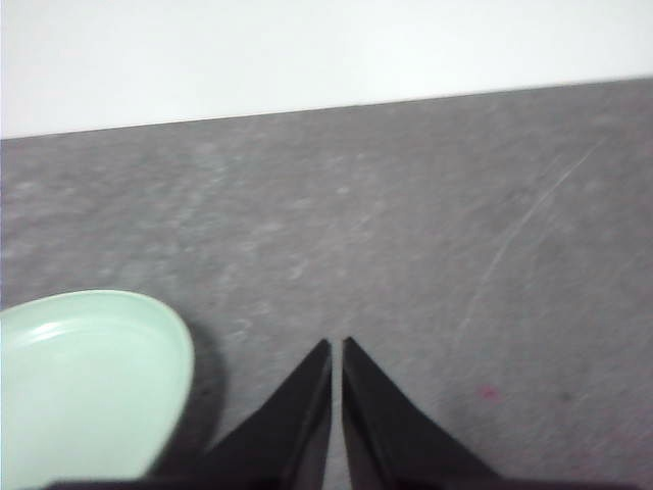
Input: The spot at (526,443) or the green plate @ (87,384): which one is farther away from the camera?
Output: The green plate @ (87,384) lies farther out.
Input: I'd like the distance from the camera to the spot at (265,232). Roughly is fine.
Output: Looks like 42 cm.
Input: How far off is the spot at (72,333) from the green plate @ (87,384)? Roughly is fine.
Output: It comes to 5 cm.
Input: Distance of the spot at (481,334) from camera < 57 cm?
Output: Yes
